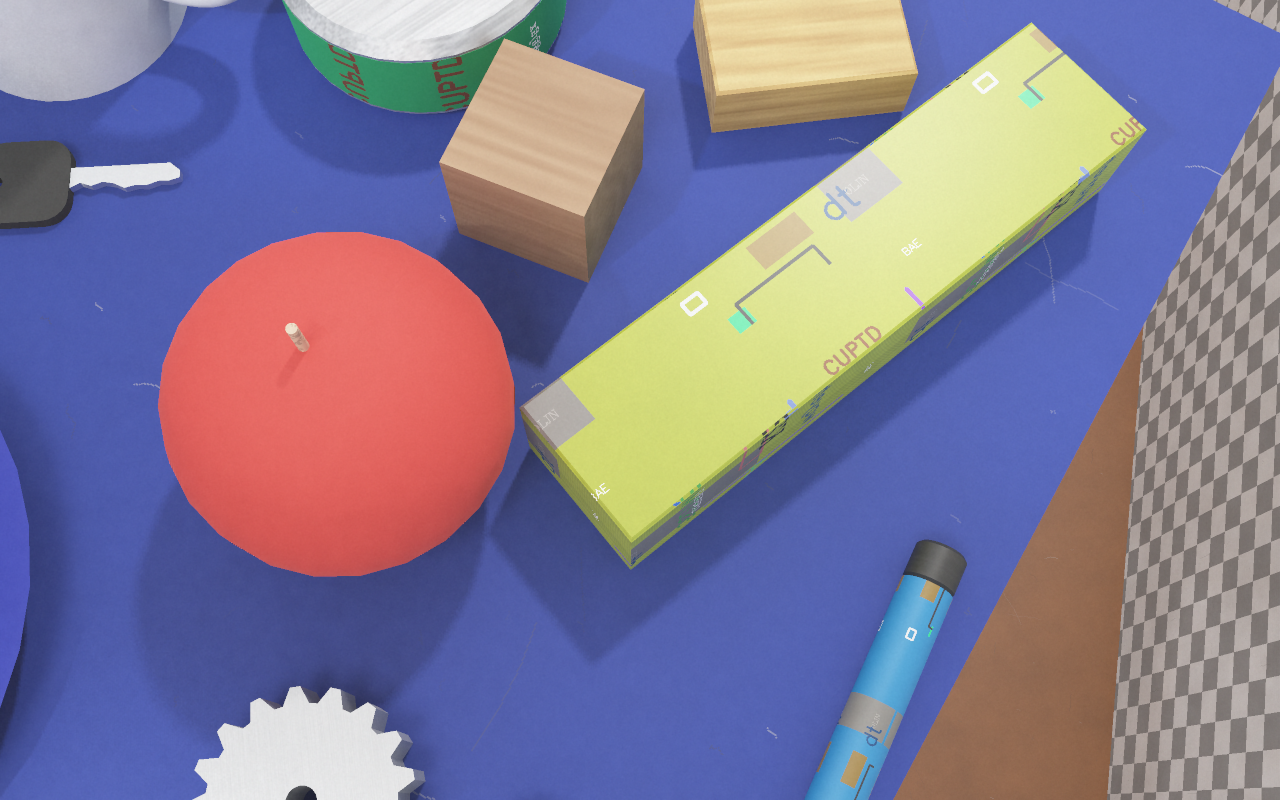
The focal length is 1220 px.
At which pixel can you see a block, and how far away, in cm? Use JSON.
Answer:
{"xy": [801, 60], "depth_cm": 35.0}

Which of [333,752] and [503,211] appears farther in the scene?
[503,211]

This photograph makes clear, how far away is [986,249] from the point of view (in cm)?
31.6

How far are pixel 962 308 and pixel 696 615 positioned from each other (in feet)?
0.385

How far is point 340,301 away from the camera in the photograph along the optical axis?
26.6 centimetres

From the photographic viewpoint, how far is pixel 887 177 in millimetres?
323

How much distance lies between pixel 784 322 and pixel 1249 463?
670 mm

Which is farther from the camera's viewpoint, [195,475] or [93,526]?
[93,526]

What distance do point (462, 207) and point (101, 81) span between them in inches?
4.83

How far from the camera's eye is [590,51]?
1.233ft

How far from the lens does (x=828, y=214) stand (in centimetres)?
31.9

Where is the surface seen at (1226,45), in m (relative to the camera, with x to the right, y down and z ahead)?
(0.183, -0.111, 0.379)

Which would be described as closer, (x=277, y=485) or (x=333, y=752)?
(x=277, y=485)

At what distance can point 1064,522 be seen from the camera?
3.471 feet

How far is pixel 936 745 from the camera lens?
99.6 cm

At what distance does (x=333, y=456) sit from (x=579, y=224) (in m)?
0.096

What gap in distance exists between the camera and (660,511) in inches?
11.52

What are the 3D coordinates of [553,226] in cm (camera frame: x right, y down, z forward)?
(-2.3, -4.6, 32.5)
